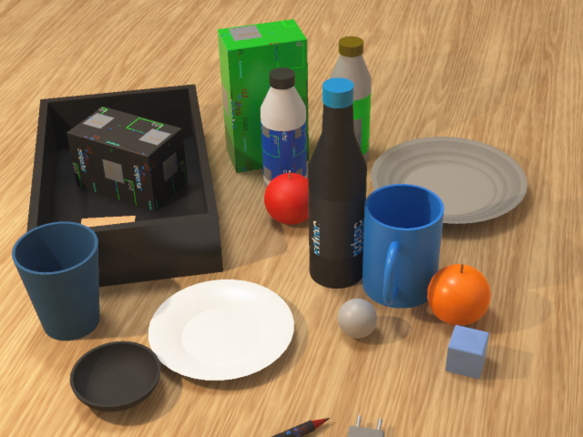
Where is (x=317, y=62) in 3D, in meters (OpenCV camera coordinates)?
(0.040, -0.240, 1.422)

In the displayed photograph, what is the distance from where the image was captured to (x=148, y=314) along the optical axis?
0.97m

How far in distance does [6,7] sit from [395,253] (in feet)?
3.31

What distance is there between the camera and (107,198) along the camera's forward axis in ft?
3.73

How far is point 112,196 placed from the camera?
44.74 inches

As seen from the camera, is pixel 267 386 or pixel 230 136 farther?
pixel 230 136

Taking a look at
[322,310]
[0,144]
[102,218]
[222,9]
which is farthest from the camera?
[222,9]

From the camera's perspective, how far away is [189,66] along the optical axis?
55.89 inches

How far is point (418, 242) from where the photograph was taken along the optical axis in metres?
0.92

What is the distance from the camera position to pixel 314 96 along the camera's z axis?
1.34 metres

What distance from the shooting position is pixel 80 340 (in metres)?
0.94

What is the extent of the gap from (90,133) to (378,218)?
1.211ft

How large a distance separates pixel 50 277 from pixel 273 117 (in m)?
0.34

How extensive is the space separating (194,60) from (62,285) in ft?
2.08

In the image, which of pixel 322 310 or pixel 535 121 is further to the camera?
pixel 535 121

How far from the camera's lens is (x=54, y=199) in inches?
44.81

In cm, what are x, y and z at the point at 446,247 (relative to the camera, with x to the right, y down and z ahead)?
(17.6, 3.3, 105.1)
